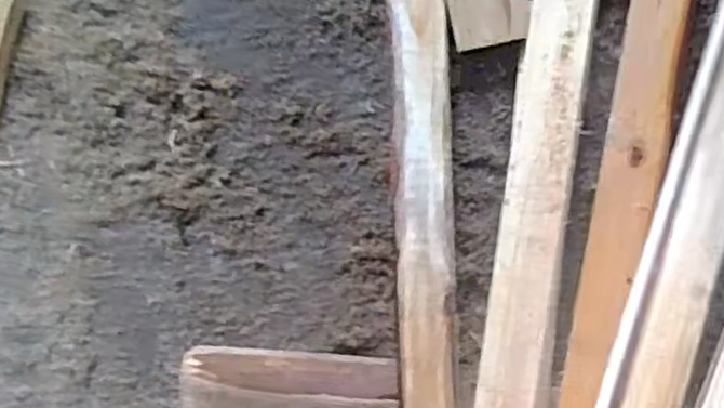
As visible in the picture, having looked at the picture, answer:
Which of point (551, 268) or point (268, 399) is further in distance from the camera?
point (268, 399)

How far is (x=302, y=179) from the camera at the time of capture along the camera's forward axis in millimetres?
603

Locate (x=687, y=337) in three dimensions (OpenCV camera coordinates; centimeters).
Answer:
(16.3, 6.7, 36.0)

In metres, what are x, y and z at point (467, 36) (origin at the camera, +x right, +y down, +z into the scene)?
(0.074, -0.115, 0.535)

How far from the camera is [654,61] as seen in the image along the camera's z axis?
0.482 meters

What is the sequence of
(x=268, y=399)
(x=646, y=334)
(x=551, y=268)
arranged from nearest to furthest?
(x=646, y=334) < (x=551, y=268) < (x=268, y=399)

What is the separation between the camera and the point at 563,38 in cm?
49.5

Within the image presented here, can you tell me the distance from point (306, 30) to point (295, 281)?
0.612ft

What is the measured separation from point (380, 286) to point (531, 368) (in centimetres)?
14.4

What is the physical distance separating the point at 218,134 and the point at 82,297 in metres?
0.173

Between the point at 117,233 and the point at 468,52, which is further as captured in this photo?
the point at 117,233

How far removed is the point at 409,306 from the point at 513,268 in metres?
0.082

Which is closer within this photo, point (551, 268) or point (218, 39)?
point (551, 268)

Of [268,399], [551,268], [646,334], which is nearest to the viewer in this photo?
[646,334]

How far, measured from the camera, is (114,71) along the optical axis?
628 mm

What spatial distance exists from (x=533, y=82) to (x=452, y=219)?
110 millimetres

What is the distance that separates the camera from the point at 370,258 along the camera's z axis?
1.944 ft

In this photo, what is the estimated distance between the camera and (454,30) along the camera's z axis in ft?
1.763

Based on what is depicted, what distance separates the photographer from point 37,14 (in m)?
0.638

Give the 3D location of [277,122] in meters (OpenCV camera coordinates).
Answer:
(-0.057, -0.058, 0.599)

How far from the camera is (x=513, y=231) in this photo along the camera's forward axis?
0.506m

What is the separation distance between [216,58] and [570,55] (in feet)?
0.853

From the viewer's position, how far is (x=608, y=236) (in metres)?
0.491
